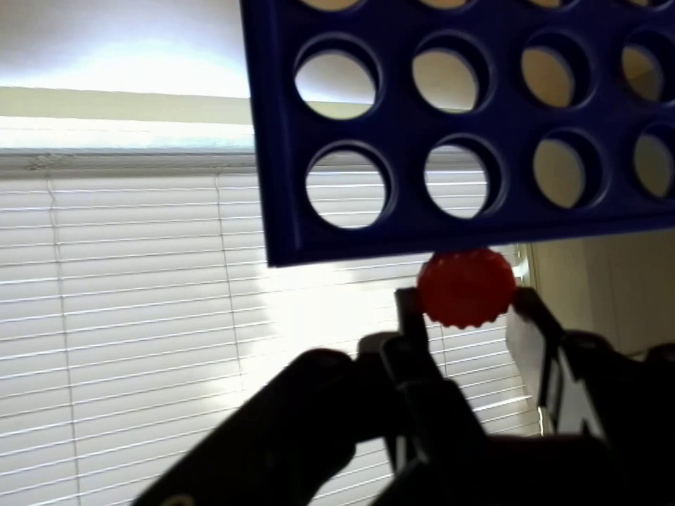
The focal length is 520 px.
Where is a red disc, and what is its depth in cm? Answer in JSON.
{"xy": [466, 278], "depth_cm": 15.8}
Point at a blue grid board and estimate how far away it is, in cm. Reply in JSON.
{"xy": [382, 30], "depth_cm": 15.7}
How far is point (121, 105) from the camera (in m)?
0.676
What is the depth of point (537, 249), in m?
0.858
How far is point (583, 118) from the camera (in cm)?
17.0
